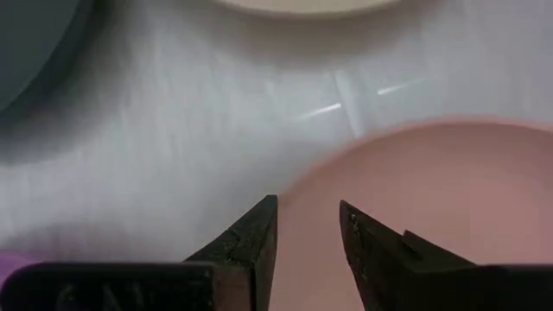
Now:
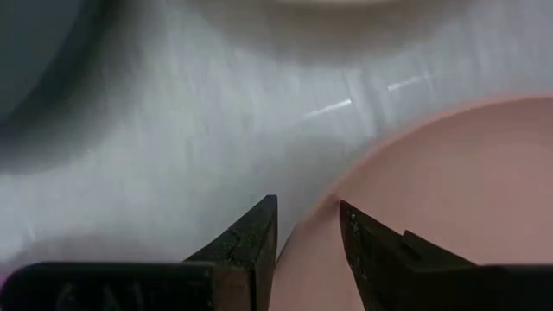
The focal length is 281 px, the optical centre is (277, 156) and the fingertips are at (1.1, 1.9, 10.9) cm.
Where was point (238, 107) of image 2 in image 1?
[221, 108]
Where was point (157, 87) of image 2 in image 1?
[145, 88]
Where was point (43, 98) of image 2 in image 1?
[38, 93]
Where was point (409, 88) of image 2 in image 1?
[394, 94]
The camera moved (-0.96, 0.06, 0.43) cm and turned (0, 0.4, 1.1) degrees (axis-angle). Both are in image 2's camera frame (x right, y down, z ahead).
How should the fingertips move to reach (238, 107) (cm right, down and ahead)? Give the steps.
Same point in image 1: (221, 108)
Lens distortion: small
Without the rotation = (221, 108) rotated by (0, -0.4, -1.1) degrees = (218, 109)
Parallax in x = 218 - 238 = -20 px
Pixels from centre = 218 - 277 = -59 px
Depth = (focal length * move right - pixels from centre * move ahead) / parallax = (281 * (-0.96) - (-59) * 0.43) / (-20) = (-269.76 - (-25.37)) / (-20) = -244.39 / (-20) = 12.2 cm
Right of the camera = (x - centre x) * depth / focal length = (238 - 277) * 12.2 / 281 = -1.7 cm
Down from the camera = (y - centre y) * depth / focal length = (107 - 156) * 12.2 / 281 = -2.1 cm
From the fingertips = (right, down, depth) - fingertips = (-1.7, -2.1, 12.2) - (1.1, 1.9, 10.9) = (-2.8, -4.0, 1.3) cm
If I closed now, would that point be between the fingertips? no
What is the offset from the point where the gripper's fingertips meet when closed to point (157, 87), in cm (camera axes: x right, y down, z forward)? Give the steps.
Same point in image 1: (145, 88)
Lens distortion: small
Without the rotation = (145, 88) rotated by (0, -0.4, -1.1) degrees = (141, 90)
Parallax in x = 141 - 157 = -16 px
Pixels from centre = 141 - 277 = -136 px
Depth = (focal length * move right - pixels from centre * move ahead) / parallax = (281 * (-0.96) - (-136) * 0.43) / (-16) = (-269.76 - (-58.48)) / (-16) = -211.28 / (-16) = 13.2 cm
Right of the camera = (x - centre x) * depth / focal length = (157 - 277) * 13.2 / 281 = -5.6 cm
Down from the camera = (y - centre y) * depth / focal length = (87 - 156) * 13.2 / 281 = -3.2 cm
From the fingertips = (right, down, depth) - fingertips = (-5.6, -3.2, 13.2) - (1.1, 1.9, 10.9) = (-6.7, -5.1, 2.3) cm
If I closed now, would that point be between the fingertips? no
